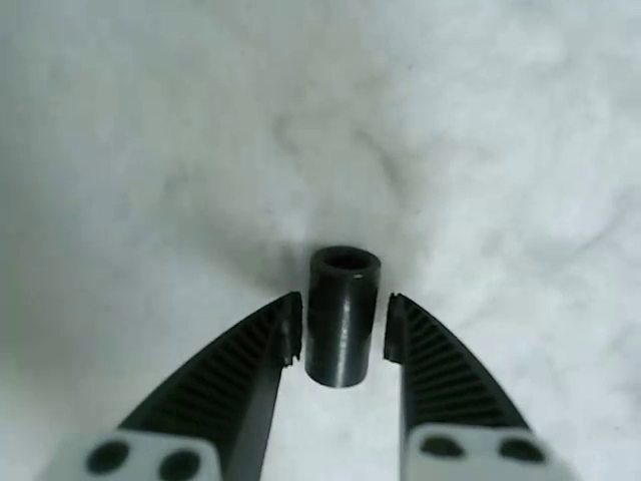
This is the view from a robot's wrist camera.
[request] I'm curious how long the short black cylindrical sleeve is. Report lengths in metres. Leave out the unit.
[reply] 0.044
[request] The short black cylindrical sleeve: how wide? Report lengths in metres. Leave out the unit.
[reply] 0.020
[request] Need depth of the short black cylindrical sleeve from the camera. Report lengths in metres. Leave out the unit.
[reply] 0.125
